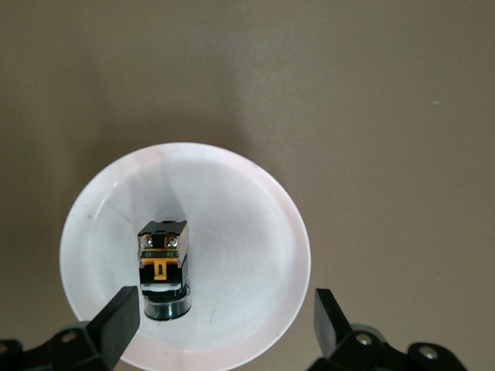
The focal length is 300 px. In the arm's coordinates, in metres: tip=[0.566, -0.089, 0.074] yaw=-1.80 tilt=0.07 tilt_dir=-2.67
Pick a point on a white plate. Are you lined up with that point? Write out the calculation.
White plate: at (250, 259)
Spot straight below the gripper: (230, 247)
Gap right in the image ≈ 0.016 m
Gap up in the image ≈ -0.010 m
Image right, in the arm's axes = (cos(yaw), sin(yaw)) = (cos(-1.80), sin(-1.80)) = (-0.227, -0.974)
Image up, in the arm's axes = (-sin(yaw), cos(yaw)) = (0.974, -0.227)
Move = gap right * image right + gap up * image up = 0.016 * (-0.227, -0.974) + (-0.010) * (0.974, -0.227) = (-0.013, -0.013) m
Goal = tip + move = (0.566, -0.089) + (-0.013, -0.013) = (0.553, -0.102) m
Distance to move = sqrt((-0.013)^2 + (-0.013)^2) = 0.018 m
Lined up (within 0.02 m)? 0.018 < 0.02, so yes
